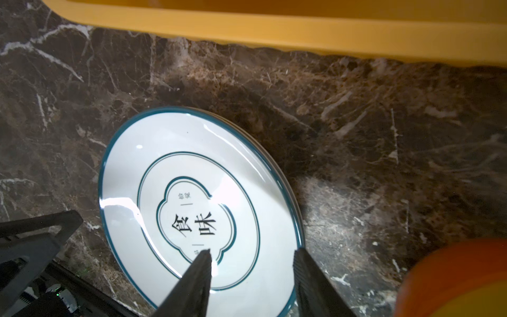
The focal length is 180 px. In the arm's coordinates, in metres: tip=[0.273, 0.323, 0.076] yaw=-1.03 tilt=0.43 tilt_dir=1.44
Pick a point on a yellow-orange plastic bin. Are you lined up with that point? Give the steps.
Yellow-orange plastic bin: at (455, 32)
Spot straight below the gripper: (270, 218)
Error right in the image ≈ 0.061 m
Error up in the image ≈ 0.089 m
Image right, in the arm's axes = (cos(yaw), sin(yaw)) = (cos(-1.03), sin(-1.03)) = (0.515, -0.857)
Image up, in the arm's axes = (-sin(yaw), cos(yaw)) = (0.857, 0.515)
Move = error right × image right + error up × image up = 0.061 × (0.515, -0.857) + 0.089 × (0.857, 0.515) = (0.108, -0.006) m
Goal = tip + move = (0.273, 0.323) + (0.108, -0.006) = (0.381, 0.317) m
Distance to move = √(0.108² + (-0.006)²) = 0.108 m
Lined up (within 0.02 m)? 0.108 ≥ 0.02, so no
